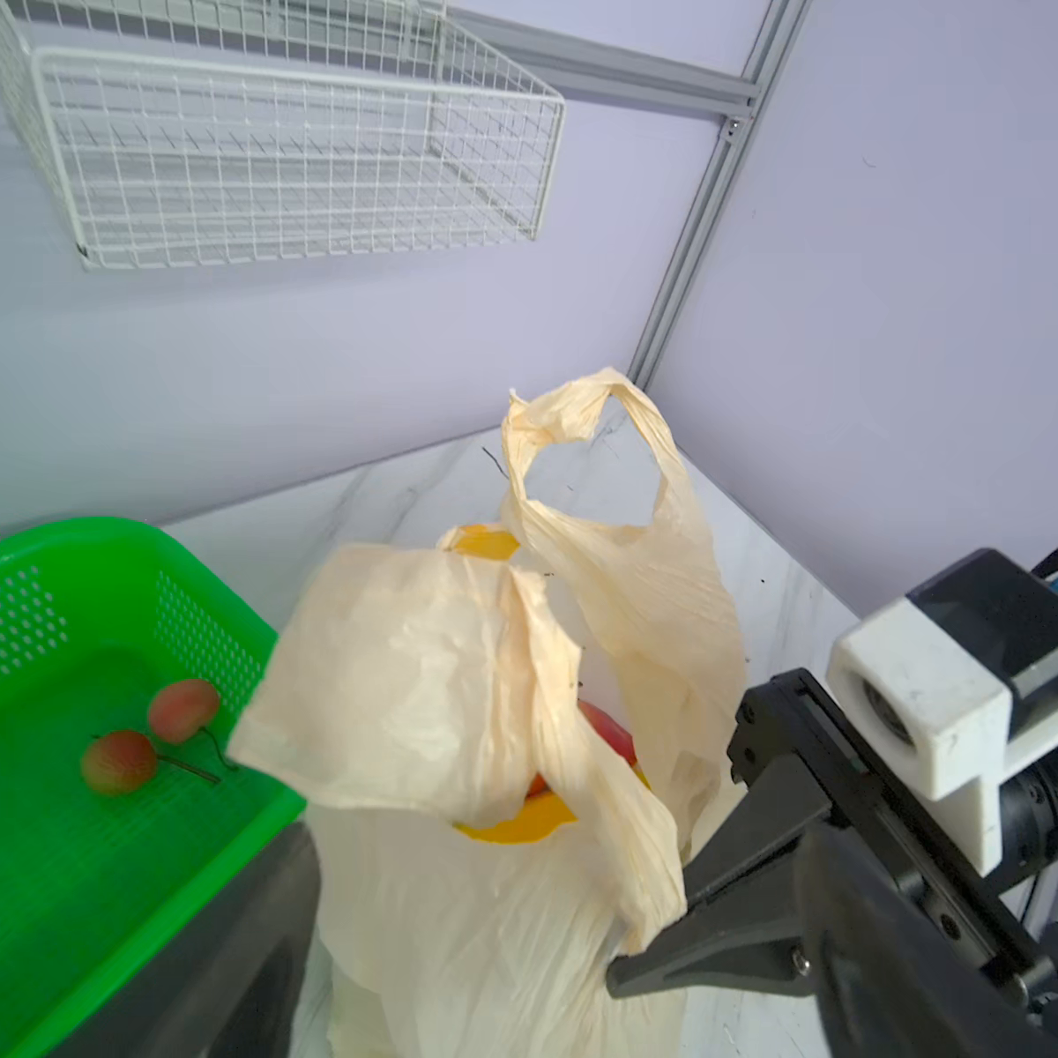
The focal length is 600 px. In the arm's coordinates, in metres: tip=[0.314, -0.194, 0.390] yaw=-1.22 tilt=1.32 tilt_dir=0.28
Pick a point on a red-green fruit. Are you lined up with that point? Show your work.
Red-green fruit: pixel (188, 703)
Going straight down, the gripper lands at: (441, 1043)
Offset right in the image ≈ -0.176 m
Offset up in the image ≈ 0.197 m
Image right, in the arm's axes = (cos(yaw), sin(yaw)) = (cos(-1.22), sin(-1.22)) = (0.344, -0.939)
Image up, in the arm's axes = (-sin(yaw), cos(yaw)) = (0.939, 0.344)
Move = offset right × image right + offset up × image up = -0.176 × (0.344, -0.939) + 0.197 × (0.939, 0.344) = (0.124, 0.233) m
Target = tip + move = (0.314, -0.194) + (0.124, 0.233) = (0.438, 0.039) m
Length of the move = √(0.124² + 0.233²) = 0.264 m
Lined up (within 0.02 m)? 0.264 ≥ 0.02, so no
